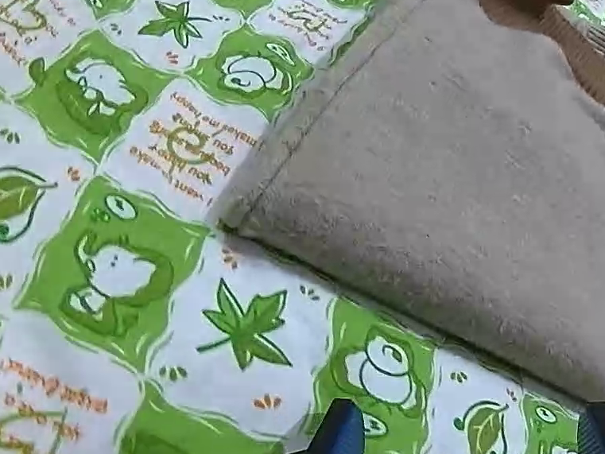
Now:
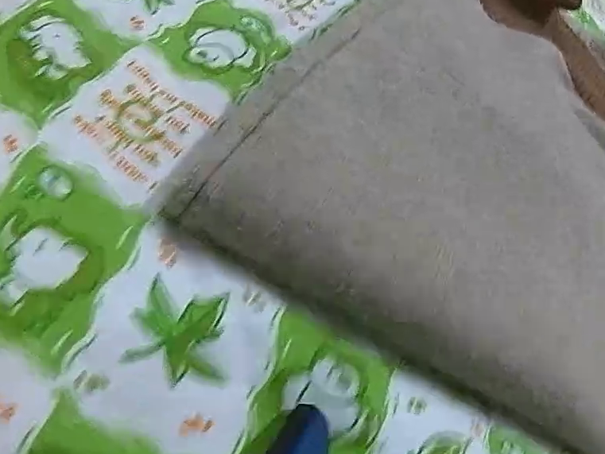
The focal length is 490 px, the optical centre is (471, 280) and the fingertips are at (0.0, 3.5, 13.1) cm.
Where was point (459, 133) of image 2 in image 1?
[472, 132]
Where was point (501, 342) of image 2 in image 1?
[525, 319]
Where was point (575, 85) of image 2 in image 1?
[576, 76]
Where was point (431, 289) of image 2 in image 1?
[459, 276]
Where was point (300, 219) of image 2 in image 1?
[343, 222]
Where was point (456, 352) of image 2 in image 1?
[486, 329]
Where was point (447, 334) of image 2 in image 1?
[476, 314]
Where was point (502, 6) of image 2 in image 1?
[500, 7]
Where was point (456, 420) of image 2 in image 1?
[494, 388]
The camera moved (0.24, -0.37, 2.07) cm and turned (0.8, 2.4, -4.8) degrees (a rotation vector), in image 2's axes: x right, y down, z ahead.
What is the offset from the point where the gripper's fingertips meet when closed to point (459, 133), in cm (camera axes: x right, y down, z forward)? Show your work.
In image 1: (472, 132)
Lens distortion: small
With the camera's turn undone = (472, 132) rotated by (-0.8, -2.4, 4.8) degrees = (464, 139)
Shift in y = 139 - 133 = 6 px, too small to triangulate
Depth ≈ 19.2 cm
Right of the camera ≈ -0.5 cm
Down from the camera ≈ -6.0 cm
Offset = (right, down, depth) - fingertips = (-0.5, -6.0, 19.2) - (0.0, 3.5, 13.1) = (-0.5, -9.5, 6.1) cm
Would closing now pinch that exact spot? no
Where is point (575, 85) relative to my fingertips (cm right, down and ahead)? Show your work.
In image 1: (576, 76)
Lens distortion: too large to triangulate
Depth ≈ 29.1 cm
Right of the camera ≈ 6.6 cm
Down from the camera ≈ -12.5 cm
Offset = (right, down, depth) - fingertips = (6.6, -12.5, 29.1) - (0.0, 3.5, 13.1) = (6.6, -16.0, 16.0) cm
Would closing now pinch that exact spot? no
